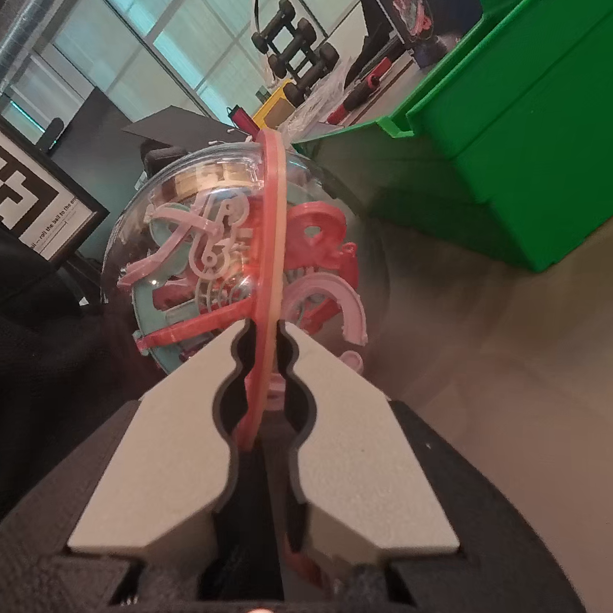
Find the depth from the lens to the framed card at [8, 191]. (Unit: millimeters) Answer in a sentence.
The framed card at [8, 191] lies at roughly 739 mm from the camera.
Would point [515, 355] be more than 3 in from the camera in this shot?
yes
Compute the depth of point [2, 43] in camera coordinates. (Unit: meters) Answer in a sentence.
Point [2, 43] sits 3.68 m from the camera.
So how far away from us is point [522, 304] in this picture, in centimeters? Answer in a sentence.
Looking through the camera, point [522, 304] is about 20 cm away.
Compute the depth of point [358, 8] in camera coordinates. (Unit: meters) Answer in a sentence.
Looking through the camera, point [358, 8] is about 4.98 m away.
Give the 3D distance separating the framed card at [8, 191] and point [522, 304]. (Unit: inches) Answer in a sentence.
The vector from the framed card at [8, 191] to point [522, 304] has a length of 35 in.
